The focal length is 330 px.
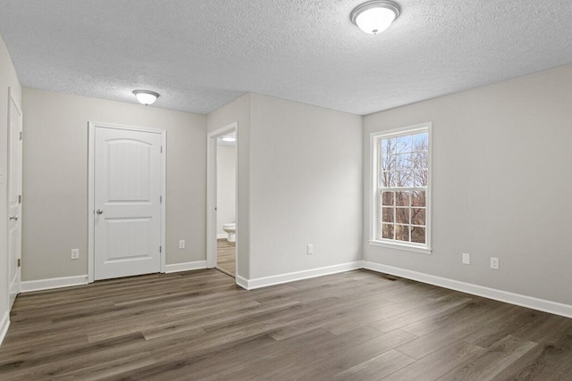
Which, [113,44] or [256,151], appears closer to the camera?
[113,44]

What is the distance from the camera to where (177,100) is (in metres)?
4.45

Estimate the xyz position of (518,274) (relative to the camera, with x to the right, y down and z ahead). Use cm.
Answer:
(247, 89, 348)

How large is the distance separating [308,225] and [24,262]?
3494mm

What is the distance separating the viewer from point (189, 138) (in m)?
5.09

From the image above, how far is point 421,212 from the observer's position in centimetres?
456

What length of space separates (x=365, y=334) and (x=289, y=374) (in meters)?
0.89

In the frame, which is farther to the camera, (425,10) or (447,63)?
(447,63)

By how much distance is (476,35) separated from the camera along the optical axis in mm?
2611

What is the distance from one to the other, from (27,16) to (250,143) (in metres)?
2.32

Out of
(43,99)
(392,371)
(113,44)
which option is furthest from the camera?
(43,99)

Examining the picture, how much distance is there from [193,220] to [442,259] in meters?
3.58

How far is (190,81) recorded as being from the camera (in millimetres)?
3721

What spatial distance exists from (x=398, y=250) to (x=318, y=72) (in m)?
2.75

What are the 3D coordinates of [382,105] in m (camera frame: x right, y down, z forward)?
(1.36, -1.20, 4.66)

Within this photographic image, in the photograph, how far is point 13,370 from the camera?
215 cm

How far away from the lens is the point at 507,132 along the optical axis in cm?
359

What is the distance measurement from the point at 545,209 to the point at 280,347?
2.96 meters

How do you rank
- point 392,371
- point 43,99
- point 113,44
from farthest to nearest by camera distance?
point 43,99 > point 113,44 > point 392,371

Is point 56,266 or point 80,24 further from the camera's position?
point 56,266

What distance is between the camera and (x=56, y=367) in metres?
2.20

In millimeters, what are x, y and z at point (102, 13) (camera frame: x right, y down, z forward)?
(-1298, -1250, 2320)

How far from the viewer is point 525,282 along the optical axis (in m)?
3.43
